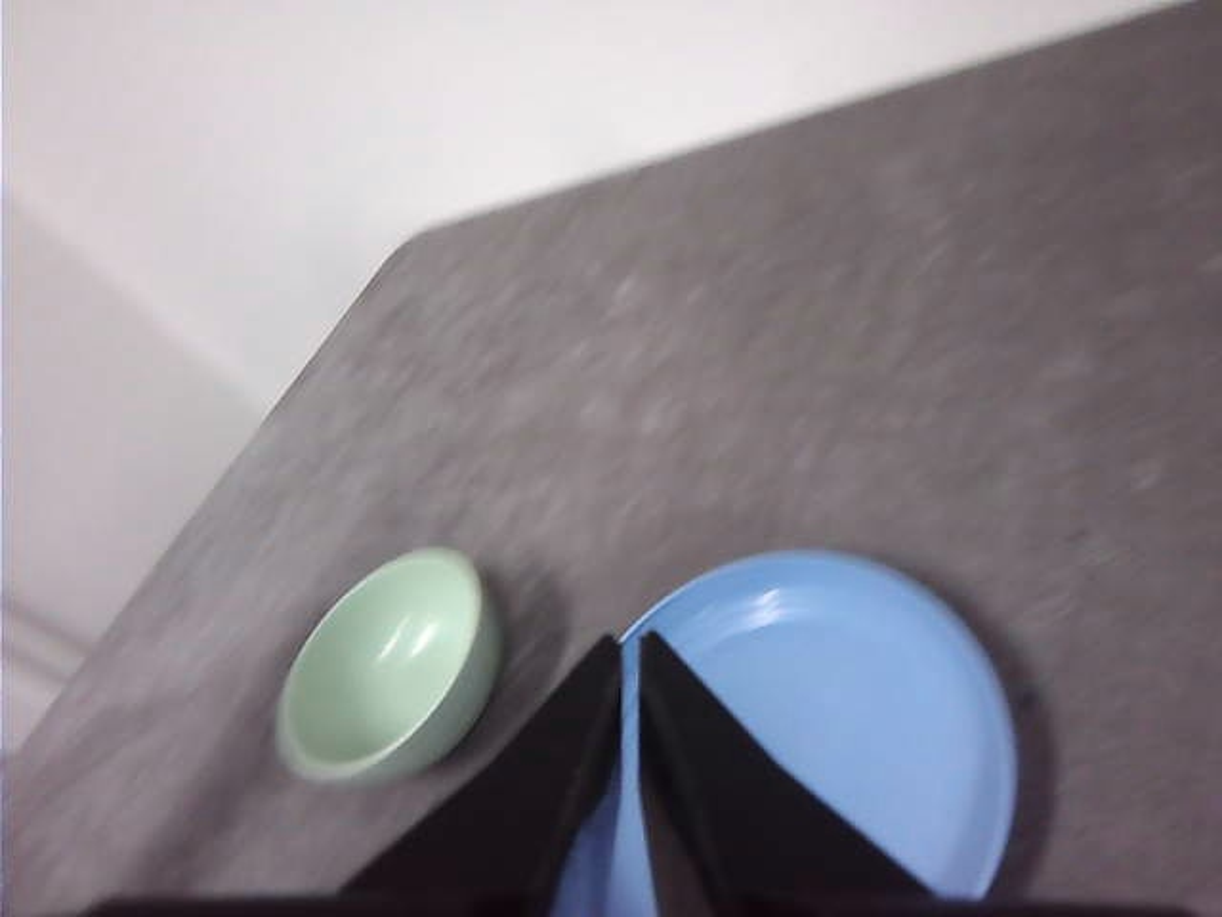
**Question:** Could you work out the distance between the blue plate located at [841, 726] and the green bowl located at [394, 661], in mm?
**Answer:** 290 mm

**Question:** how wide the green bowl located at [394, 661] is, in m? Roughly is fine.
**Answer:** 0.14 m

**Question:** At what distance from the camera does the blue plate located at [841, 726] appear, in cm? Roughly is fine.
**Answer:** 37 cm

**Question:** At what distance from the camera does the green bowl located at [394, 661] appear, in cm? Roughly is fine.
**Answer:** 54 cm

